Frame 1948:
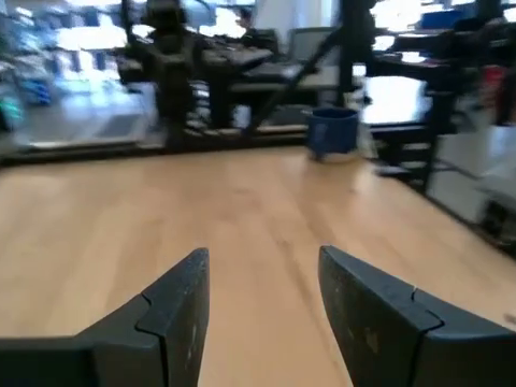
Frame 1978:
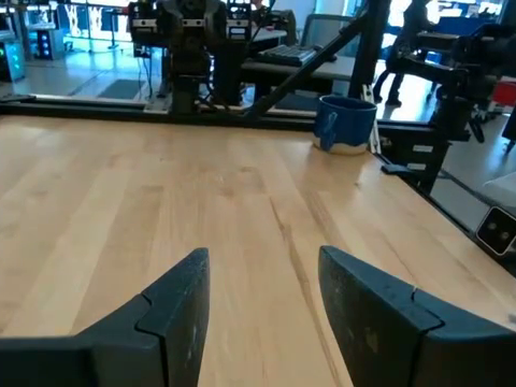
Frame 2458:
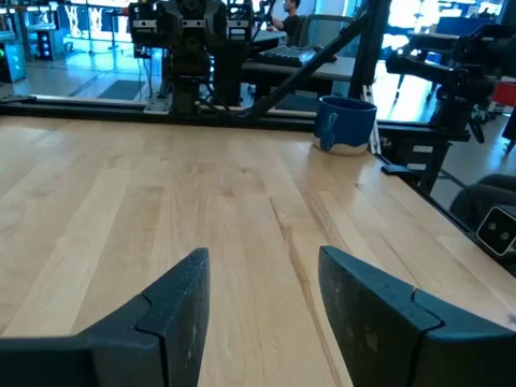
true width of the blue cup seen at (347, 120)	3.9 inches
